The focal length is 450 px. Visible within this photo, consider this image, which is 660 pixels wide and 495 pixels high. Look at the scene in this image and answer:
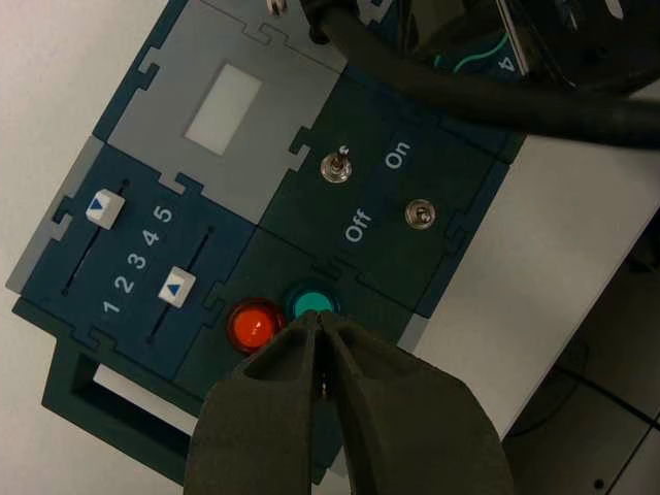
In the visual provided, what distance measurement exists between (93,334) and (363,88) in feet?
0.680

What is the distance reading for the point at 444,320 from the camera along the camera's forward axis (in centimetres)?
34.3

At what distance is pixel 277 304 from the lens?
0.248 meters

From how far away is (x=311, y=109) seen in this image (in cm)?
25.6

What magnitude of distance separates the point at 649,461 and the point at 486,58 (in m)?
0.390

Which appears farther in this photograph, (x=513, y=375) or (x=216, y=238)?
(x=513, y=375)

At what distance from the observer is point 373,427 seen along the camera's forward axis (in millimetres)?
83

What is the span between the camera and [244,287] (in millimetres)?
247

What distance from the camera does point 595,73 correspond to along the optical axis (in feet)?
0.421

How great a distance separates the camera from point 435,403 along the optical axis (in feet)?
0.265

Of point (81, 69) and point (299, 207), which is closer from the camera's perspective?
point (299, 207)

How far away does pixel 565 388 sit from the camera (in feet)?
1.630

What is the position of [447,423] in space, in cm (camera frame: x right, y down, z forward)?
(1.9, 2.9, 7.5)

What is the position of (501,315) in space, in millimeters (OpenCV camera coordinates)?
(128, 51, 347)

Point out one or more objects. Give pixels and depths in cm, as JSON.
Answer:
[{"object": "sliders", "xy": [175, 289], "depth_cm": 22.9}]

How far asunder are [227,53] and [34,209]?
0.200 m

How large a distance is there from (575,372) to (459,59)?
38.7 cm

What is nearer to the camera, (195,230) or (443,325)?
(195,230)
